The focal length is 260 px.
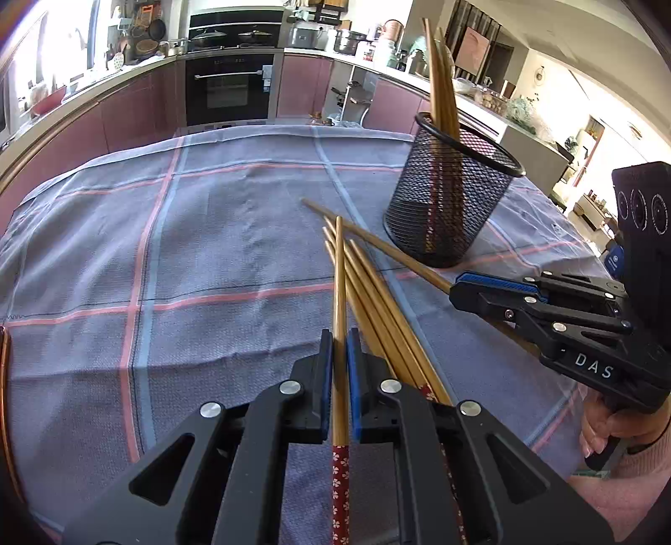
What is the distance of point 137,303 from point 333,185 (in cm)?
19.5

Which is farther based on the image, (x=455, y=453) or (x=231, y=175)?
(x=231, y=175)

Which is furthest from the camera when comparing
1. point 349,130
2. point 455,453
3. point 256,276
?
point 349,130

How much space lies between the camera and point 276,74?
1.670m

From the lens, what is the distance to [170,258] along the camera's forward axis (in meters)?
0.147

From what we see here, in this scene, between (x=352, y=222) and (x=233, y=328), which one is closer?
(x=233, y=328)

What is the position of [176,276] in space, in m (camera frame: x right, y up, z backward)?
(-0.102, -0.003, -0.141)

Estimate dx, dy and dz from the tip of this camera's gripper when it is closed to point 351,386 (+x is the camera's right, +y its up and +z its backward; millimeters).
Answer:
(5, -5, 47)

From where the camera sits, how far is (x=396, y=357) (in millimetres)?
131

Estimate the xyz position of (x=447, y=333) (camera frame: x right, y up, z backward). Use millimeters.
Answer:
(72, -41, -155)

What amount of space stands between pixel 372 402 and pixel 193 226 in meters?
0.169

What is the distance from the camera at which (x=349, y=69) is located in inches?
54.37

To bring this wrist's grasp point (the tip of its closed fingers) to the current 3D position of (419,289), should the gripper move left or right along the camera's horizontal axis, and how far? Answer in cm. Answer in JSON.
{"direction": "right", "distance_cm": 5.8}

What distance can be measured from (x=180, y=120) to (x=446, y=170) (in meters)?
2.423

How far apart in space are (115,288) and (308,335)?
0.434ft

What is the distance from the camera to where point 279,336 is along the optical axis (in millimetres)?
134

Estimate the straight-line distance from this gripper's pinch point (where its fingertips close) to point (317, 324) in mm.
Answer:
18

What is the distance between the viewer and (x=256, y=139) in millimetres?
263

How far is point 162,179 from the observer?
0.656 feet

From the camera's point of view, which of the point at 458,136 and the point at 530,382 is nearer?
the point at 530,382

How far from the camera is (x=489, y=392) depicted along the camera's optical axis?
0.131m

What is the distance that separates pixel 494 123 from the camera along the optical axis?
56.9cm

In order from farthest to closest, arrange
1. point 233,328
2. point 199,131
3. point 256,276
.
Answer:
1. point 199,131
2. point 256,276
3. point 233,328

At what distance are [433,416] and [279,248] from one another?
0.141 metres

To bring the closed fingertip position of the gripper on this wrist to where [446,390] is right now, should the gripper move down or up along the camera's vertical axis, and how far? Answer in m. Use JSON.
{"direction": "down", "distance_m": 0.034}

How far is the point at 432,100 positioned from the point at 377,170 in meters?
0.123

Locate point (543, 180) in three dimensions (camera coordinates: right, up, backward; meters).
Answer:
(0.863, 0.381, -0.779)
